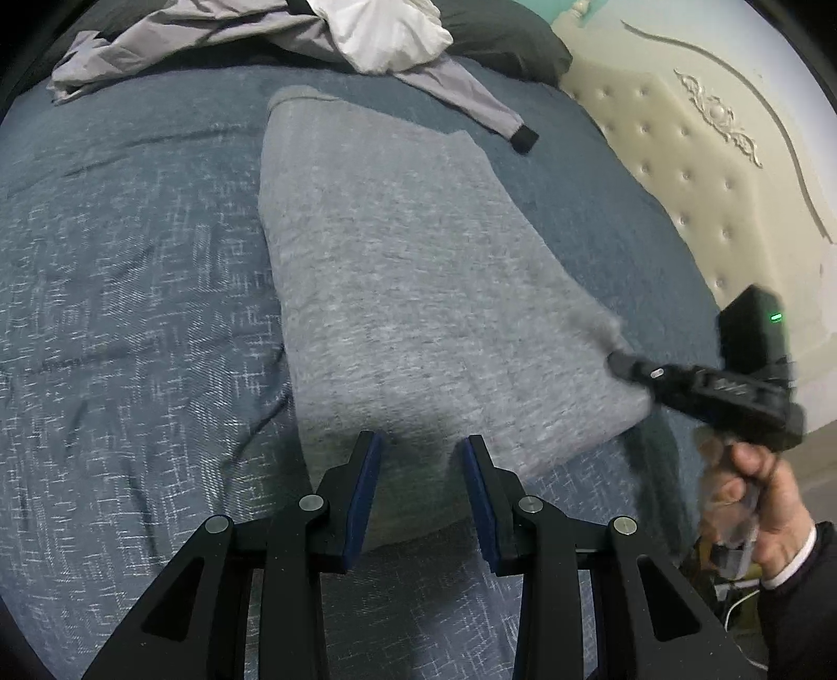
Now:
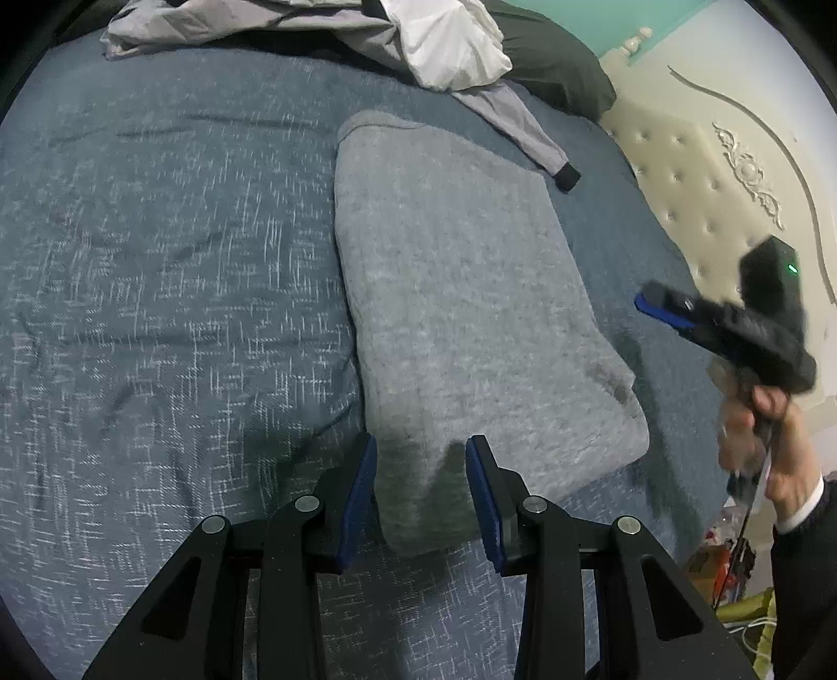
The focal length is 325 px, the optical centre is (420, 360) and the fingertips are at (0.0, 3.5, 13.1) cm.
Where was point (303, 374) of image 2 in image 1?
[235, 369]
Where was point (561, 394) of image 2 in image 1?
[522, 357]
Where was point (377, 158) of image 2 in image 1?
[291, 128]
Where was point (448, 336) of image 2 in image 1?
[365, 304]
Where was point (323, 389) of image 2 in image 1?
[256, 382]
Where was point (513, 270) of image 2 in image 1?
[453, 224]
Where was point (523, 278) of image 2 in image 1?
[466, 231]
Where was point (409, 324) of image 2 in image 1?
[320, 299]
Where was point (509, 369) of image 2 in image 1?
[450, 332]
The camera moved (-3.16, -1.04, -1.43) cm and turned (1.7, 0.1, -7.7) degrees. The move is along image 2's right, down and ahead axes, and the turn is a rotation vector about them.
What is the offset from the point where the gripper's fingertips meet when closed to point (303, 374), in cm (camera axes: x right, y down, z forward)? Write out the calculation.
Same point in image 1: (235, 369)
Lens distortion: too large to triangulate
Estimated depth ≈ 15.2 cm
Right of the camera ≈ -5.8 cm
Down from the camera ≈ 0.7 cm
From the fingertips = (right, down, depth) - fingertips = (-5.8, 0.7, 15.2) - (0.0, 3.5, 13.1) = (-5.8, -2.8, 2.1) cm
Would closing now pinch that exact spot? no
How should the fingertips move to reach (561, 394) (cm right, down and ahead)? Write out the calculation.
Same point in image 1: (522, 357)
Lens distortion: too large to triangulate
Estimated depth ≈ 16.8 cm
Right of the camera ≈ 7.8 cm
Down from the camera ≈ 1.9 cm
From the fingertips = (right, down, depth) - fingertips = (7.8, 1.9, 16.8) - (0.0, 3.5, 13.1) = (7.8, -1.6, 3.7) cm
Would closing now pinch that exact spot? no
